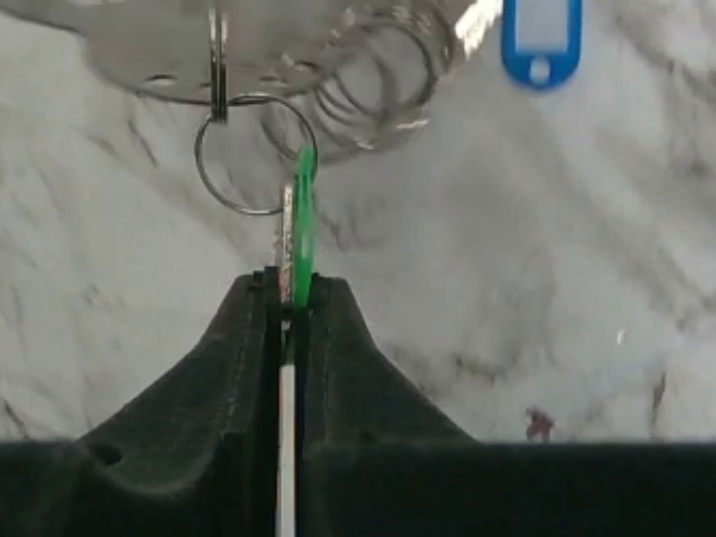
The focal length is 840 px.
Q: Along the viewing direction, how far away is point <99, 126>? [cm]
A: 26.1
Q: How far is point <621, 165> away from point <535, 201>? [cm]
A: 2.6
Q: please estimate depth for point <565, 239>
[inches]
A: 9.5
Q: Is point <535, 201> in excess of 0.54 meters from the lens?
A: No.
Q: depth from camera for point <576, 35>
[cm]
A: 23.5
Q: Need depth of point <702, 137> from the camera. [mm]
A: 233
